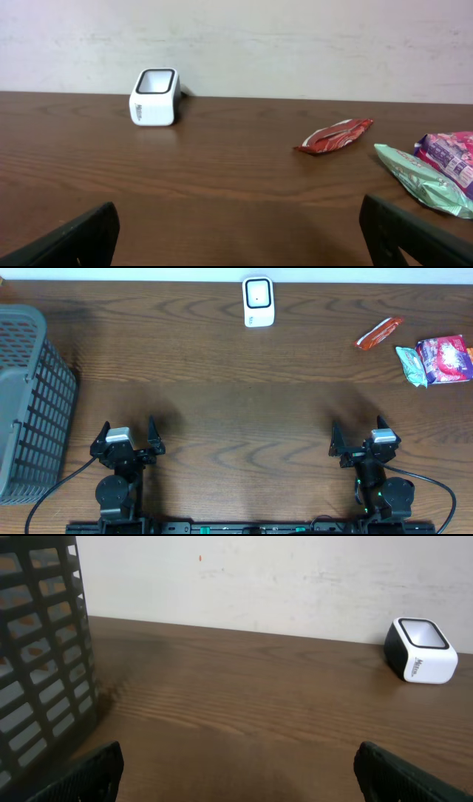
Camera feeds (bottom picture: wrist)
How much more must the gripper move forward for its fingers to be level with the basket at column 40, row 647 in mm? Answer in JSON.

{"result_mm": 121}

Say whether the arm needs to shift left or right to align with the basket at column 40, row 647. Answer in JSON.

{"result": "left"}

